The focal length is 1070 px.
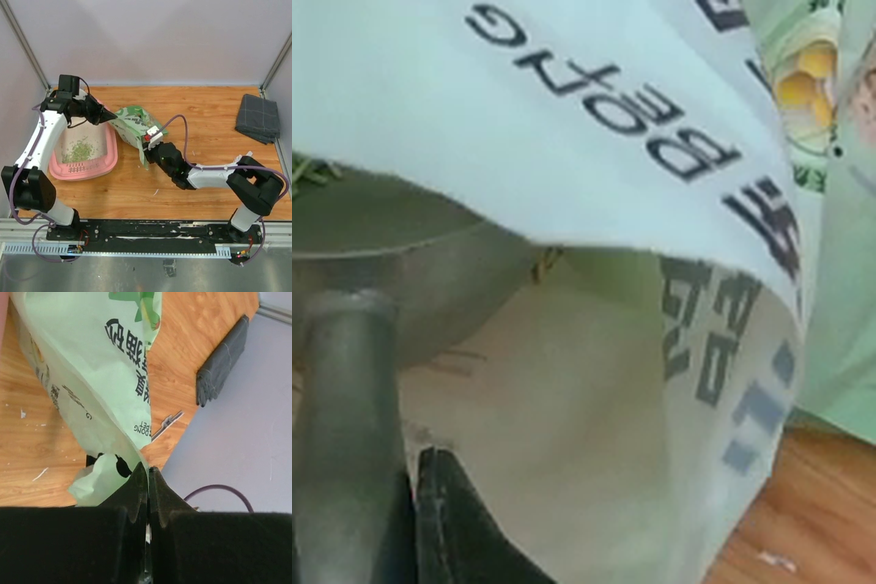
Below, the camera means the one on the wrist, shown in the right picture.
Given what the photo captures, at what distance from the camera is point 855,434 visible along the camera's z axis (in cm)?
27.8

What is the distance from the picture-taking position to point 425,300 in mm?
171

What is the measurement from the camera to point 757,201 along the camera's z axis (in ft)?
0.434

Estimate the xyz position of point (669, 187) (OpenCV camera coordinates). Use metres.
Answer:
(0.009, -0.012, 0.127)

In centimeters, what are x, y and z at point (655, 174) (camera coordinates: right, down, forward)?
(0.8, -1.3, 12.7)

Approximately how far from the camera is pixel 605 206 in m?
0.122

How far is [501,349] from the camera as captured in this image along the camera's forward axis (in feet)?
0.612

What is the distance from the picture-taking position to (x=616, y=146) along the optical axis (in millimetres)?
127

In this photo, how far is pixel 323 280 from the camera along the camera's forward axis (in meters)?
0.161

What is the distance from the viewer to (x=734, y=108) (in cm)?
13.9

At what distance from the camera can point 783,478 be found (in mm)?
286
